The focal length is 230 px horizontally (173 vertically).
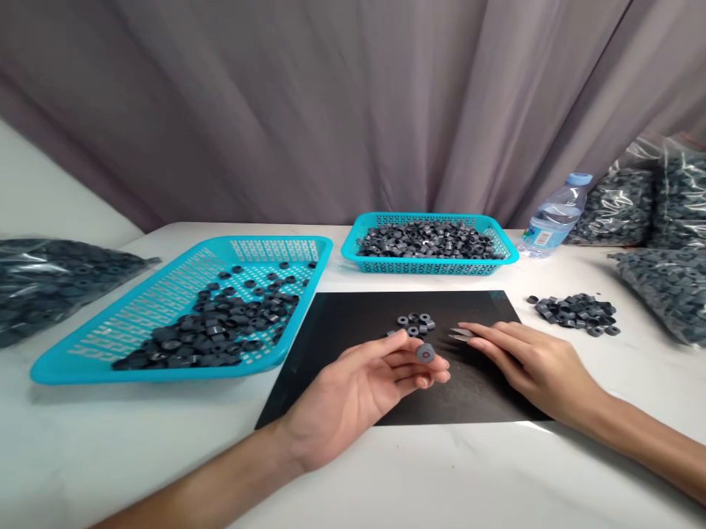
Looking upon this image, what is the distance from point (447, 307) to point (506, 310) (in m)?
0.085

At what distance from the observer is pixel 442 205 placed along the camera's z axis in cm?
47.6

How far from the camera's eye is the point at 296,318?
273 millimetres

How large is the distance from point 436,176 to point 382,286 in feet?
0.997

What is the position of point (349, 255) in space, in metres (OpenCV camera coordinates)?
(-0.002, -0.019, 0.378)

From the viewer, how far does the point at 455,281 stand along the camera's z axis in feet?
1.175

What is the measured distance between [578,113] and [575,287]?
0.363 metres

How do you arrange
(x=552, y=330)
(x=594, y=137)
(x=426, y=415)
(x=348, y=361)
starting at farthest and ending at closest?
(x=594, y=137), (x=552, y=330), (x=426, y=415), (x=348, y=361)

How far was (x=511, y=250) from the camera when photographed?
33.0cm

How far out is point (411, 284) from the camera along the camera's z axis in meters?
0.369

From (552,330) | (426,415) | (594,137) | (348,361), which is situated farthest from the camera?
(594,137)

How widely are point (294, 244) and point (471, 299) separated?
1.039 feet

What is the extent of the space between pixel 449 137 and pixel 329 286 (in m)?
0.390

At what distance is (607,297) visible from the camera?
0.919 feet

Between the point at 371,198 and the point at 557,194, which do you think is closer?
the point at 557,194

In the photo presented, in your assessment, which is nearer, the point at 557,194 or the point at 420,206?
the point at 557,194

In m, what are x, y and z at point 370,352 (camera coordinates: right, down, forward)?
(0.013, 0.086, 0.175)

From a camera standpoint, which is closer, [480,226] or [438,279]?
[438,279]

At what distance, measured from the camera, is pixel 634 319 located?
24.5 centimetres

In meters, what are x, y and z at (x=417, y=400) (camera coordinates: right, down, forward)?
(0.065, 0.182, 0.226)

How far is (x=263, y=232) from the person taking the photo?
59.7 centimetres

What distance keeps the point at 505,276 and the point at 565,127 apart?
33.8cm

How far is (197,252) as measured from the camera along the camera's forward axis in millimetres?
427
